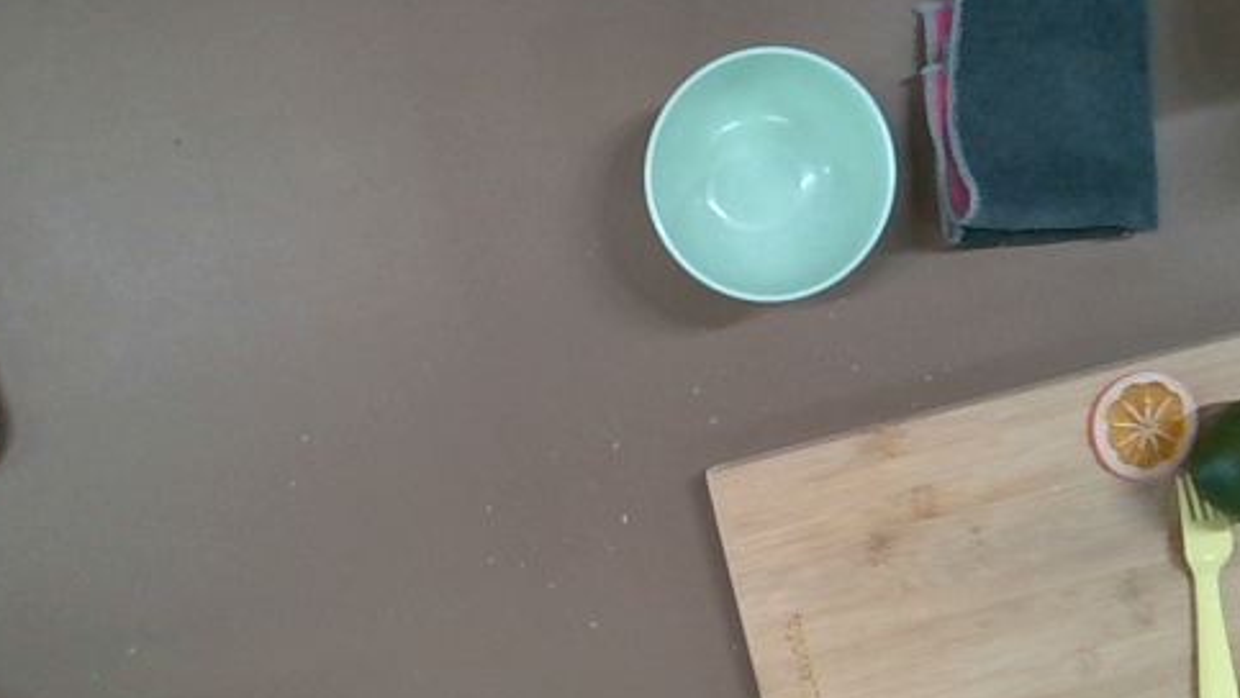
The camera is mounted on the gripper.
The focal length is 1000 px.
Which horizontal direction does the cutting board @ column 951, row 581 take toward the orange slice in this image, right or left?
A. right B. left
A

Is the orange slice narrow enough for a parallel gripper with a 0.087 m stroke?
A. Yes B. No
A

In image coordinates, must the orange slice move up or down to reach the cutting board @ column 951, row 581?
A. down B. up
A

